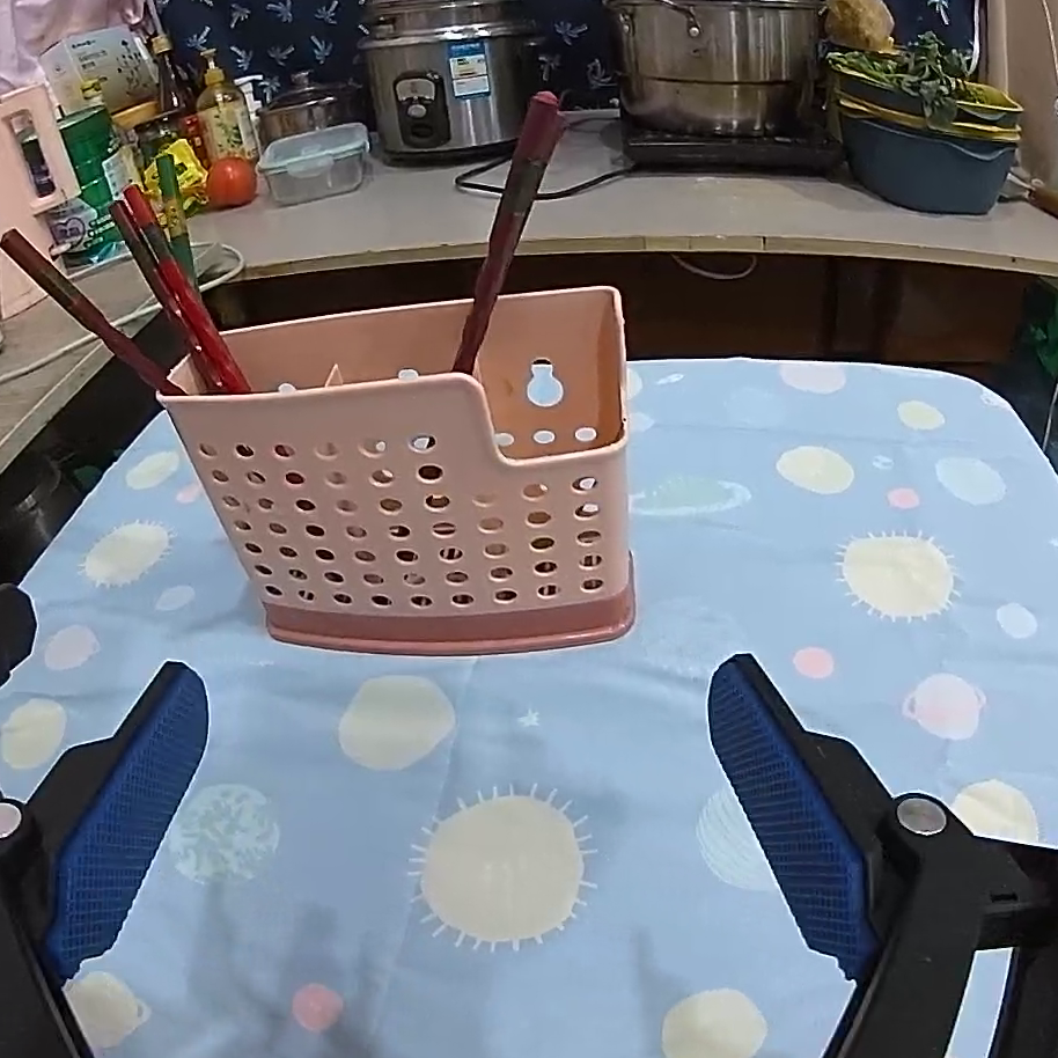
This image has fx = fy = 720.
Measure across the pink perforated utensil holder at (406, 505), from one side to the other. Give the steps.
Actual span: about 16.0 cm
Opposite edges: (387, 309), (423, 653)
Span in the image = sqrt((423 - 387)^2 + (653 - 309)^2) = 346 px
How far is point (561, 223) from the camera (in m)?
0.679
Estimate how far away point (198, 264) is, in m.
0.694
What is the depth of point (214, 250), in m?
0.728
